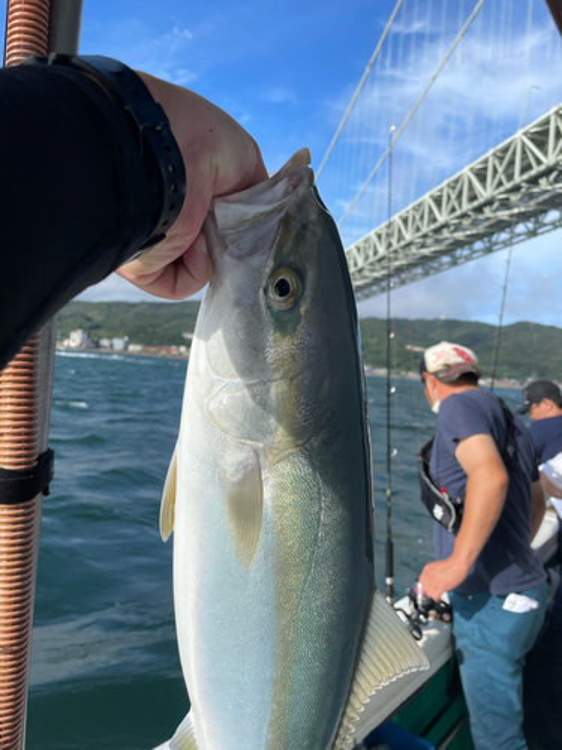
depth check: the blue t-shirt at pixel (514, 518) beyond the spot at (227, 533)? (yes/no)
Yes
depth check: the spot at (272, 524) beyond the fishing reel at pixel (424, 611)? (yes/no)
No
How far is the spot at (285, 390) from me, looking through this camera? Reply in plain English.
In this image, the depth of the spot at (285, 390) is roughly 1069 mm.
